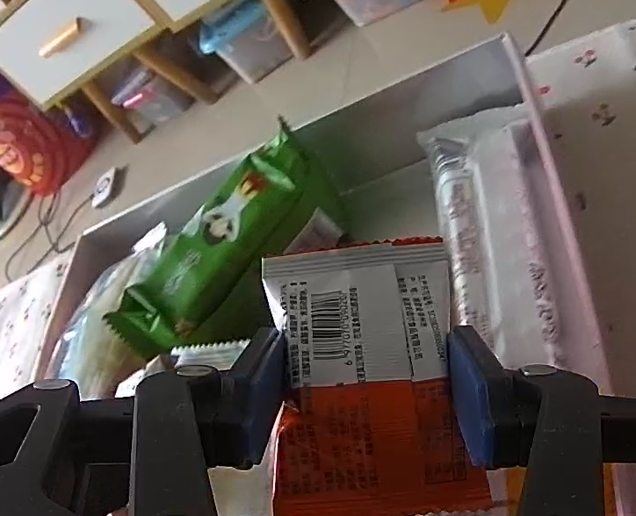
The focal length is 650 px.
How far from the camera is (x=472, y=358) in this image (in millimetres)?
109

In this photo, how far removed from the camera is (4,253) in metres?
1.518

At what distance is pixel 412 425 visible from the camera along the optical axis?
0.126 metres

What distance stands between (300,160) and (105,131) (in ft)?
4.356

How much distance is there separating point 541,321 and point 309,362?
83mm

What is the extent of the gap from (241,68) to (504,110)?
0.956 meters

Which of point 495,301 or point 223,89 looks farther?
point 223,89

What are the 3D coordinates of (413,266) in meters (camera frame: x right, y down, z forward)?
(0.020, 0.002, 0.139)

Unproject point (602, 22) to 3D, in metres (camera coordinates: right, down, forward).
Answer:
(0.350, -0.286, 0.717)

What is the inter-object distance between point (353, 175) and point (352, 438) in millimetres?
185

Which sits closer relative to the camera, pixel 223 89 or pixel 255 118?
pixel 255 118

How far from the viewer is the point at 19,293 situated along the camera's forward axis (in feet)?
1.556

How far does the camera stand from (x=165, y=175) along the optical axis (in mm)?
1183

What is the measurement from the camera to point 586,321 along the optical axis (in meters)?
0.172

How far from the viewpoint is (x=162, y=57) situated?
45.40 inches

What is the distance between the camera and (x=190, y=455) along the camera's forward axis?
2.95 inches

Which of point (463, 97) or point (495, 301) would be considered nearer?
point (495, 301)
